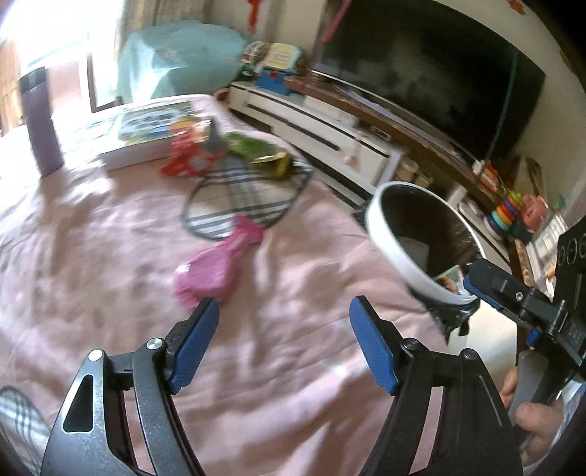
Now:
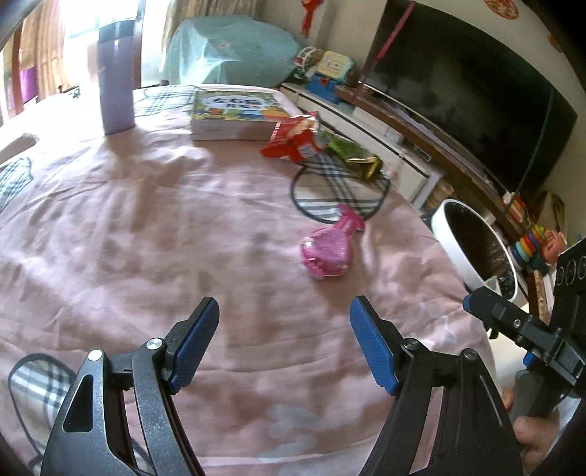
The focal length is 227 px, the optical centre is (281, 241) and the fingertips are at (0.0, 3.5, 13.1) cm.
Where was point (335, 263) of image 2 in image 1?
[208, 291]
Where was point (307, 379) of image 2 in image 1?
[184, 413]
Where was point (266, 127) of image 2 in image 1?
[167, 143]
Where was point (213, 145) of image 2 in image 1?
[123, 173]
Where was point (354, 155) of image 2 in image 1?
[263, 152]
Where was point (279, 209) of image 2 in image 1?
[168, 234]
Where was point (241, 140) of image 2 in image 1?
[150, 161]
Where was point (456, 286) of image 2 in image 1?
[393, 292]
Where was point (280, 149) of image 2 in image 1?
[177, 165]
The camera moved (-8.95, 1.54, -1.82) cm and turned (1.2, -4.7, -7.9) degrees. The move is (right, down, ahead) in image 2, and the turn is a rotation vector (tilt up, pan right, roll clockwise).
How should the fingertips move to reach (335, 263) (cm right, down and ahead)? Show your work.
In image 1: (208, 291)
Lens distortion: small
Without the rotation = (208, 291) rotated by (-1.2, 4.7, 7.9) degrees = (221, 286)
Parallax in x = 221 - 335 = -114 px
Pixels from centre = 221 - 281 = -60 px
Depth = (focal length · move right - pixels from centre · move ahead) / parallax = (227 · (-8.95) - (-60) · (-1.82)) / (-114) = (-2031.65 - 109.2) / (-114) = -2140.85 / (-114) = 18.8 cm
Right of the camera = (x - centre x) · depth / focal length = (335 - 281) · 18.8 / 227 = 4.5 cm
Down from the camera = (y - centre y) · depth / focal length = (263 - 241) · 18.8 / 227 = 1.8 cm
Offset = (right, down, depth) - fingertips = (4.5, 1.8, 18.8) - (0.0, 3.5, 13.1) = (4.5, -1.7, 5.7) cm
Between the fingers? no
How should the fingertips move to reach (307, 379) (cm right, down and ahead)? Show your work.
In image 1: (184, 413)
Lens distortion: too large to triangulate
Depth ≈ 13.1 cm
Right of the camera ≈ 1.7 cm
Down from the camera ≈ 9.2 cm
Offset = (right, down, depth) - fingertips = (1.7, 9.2, 13.1) - (0.0, 3.5, 13.1) = (1.7, 5.7, 0.0) cm
Between the fingers? no
